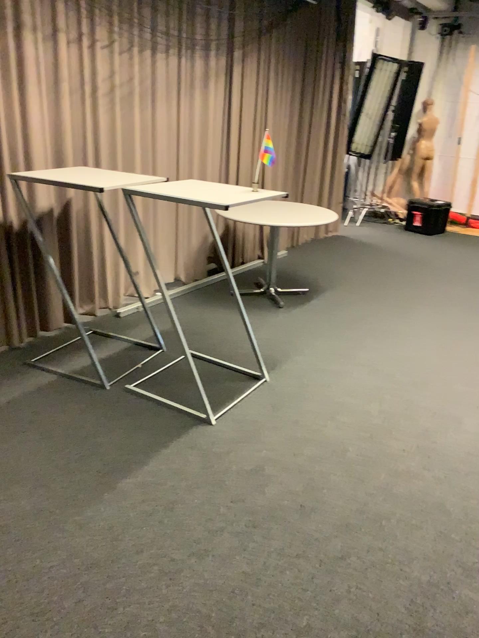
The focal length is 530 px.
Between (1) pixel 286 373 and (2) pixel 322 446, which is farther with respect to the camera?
(1) pixel 286 373

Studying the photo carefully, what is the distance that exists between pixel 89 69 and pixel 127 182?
4.22 feet

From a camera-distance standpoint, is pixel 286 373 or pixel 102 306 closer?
pixel 286 373

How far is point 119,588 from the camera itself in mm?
1722

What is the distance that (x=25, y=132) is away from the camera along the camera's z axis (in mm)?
3055

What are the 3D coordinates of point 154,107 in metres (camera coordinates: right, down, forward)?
(-0.61, -1.50, 3.89)

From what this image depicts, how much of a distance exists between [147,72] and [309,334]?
2.18 m

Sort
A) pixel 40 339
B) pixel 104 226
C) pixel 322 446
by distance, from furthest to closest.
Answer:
pixel 104 226, pixel 40 339, pixel 322 446

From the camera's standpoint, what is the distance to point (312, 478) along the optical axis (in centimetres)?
231

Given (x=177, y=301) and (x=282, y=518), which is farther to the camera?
(x=177, y=301)

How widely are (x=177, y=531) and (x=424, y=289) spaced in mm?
3721

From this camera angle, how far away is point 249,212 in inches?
110

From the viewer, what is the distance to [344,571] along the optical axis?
6.05ft

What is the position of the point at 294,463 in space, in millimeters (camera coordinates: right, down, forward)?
(253, 687, 2402)

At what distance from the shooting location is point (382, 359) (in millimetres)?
3496

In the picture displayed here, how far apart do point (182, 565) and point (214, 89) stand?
3.74m

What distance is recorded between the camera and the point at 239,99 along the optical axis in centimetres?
466

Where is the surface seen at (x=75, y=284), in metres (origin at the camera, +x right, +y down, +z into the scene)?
(-1.13, -0.19, 3.65)

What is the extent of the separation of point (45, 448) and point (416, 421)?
1.86 meters

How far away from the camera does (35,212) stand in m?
3.20

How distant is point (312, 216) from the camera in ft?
10.3

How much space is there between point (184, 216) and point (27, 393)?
2.30 metres

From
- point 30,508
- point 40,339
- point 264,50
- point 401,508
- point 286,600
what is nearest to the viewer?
point 286,600
